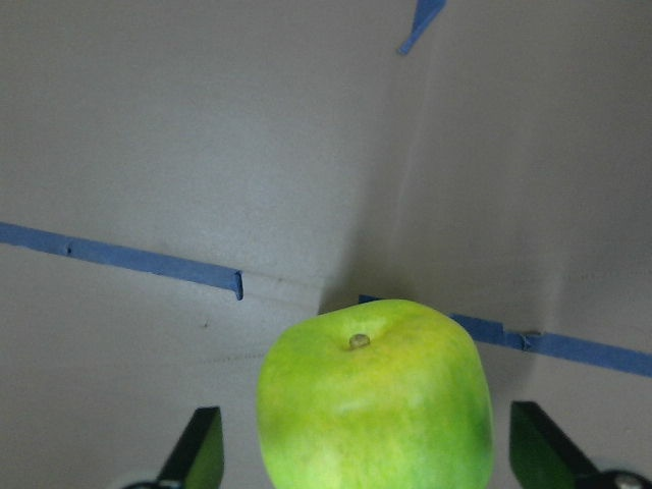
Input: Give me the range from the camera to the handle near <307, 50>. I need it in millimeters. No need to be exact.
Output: Handle not found
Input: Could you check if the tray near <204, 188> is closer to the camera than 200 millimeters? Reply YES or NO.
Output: Not found
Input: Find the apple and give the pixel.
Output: <375, 396>
